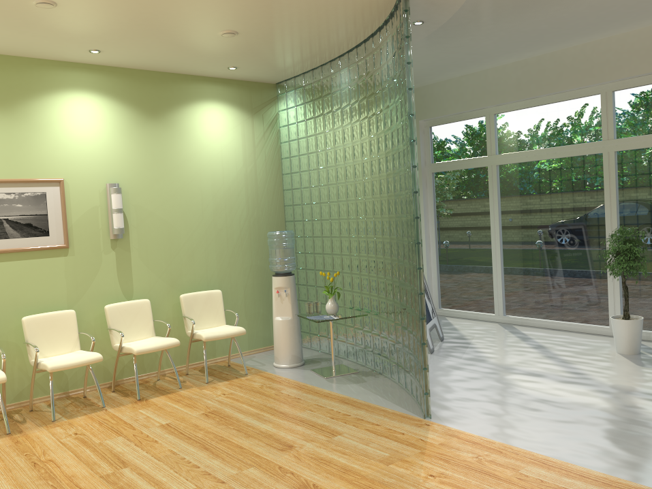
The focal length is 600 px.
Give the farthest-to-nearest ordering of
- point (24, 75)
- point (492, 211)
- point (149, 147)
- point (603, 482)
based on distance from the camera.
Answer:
point (492, 211), point (149, 147), point (24, 75), point (603, 482)

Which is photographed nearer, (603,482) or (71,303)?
(603,482)

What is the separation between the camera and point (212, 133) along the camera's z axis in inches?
280

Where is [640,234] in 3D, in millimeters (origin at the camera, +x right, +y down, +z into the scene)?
(3608, -114, 6897)

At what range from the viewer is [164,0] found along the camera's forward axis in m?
4.55

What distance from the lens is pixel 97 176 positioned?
628cm

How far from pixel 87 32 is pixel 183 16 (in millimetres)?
925

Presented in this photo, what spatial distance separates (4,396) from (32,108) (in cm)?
271

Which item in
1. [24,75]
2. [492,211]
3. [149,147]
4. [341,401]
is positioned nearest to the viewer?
[341,401]

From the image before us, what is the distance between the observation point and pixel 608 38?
6.86 meters

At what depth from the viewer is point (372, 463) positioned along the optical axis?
13.2 feet

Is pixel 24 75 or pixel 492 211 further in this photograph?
pixel 492 211

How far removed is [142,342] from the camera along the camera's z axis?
19.9 ft

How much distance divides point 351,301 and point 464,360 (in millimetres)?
1378

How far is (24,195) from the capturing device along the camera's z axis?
5.84m

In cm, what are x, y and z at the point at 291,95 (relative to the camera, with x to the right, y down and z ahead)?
(-42, -184, 741)

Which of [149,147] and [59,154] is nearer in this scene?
[59,154]

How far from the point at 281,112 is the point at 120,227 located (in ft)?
8.32

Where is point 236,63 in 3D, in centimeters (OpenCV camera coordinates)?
(-97, -196, 654)

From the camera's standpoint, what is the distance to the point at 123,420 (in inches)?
206

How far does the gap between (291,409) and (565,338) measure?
3761 mm

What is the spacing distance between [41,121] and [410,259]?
3.84 m

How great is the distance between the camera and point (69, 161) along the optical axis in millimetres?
6102
